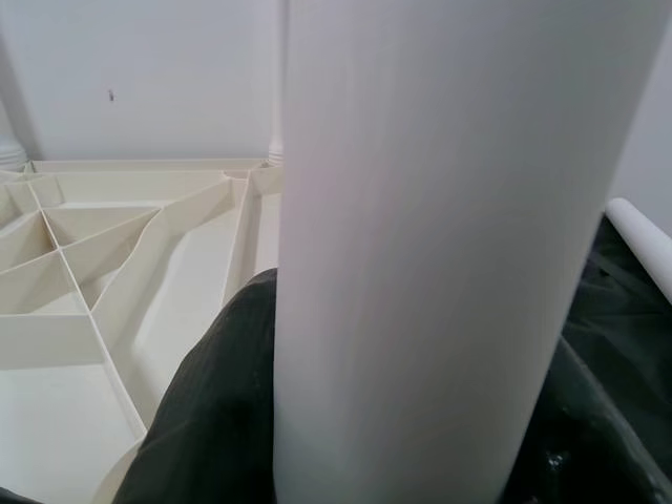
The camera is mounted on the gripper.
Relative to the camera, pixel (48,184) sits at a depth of 43.4 centimeters.
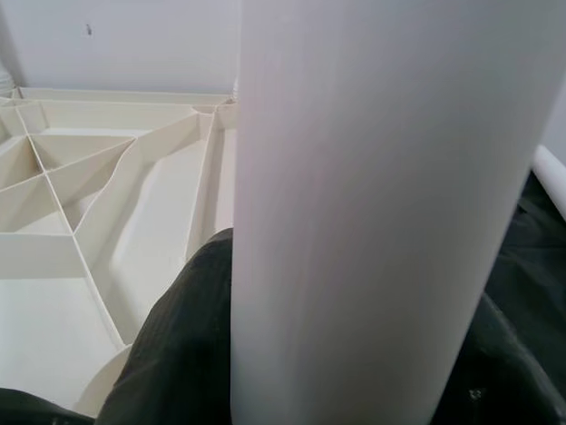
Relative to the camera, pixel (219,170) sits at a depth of 35.5 centimeters.
